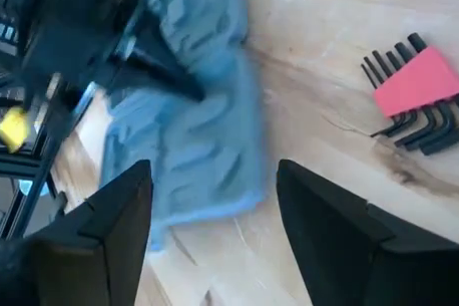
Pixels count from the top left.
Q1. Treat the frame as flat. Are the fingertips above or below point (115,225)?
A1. above

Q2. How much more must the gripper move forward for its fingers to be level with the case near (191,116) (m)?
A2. about 0.180 metres

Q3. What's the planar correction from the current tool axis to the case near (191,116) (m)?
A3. 0.008 metres left, then 0.040 metres down

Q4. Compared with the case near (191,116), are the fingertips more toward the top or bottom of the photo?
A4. bottom

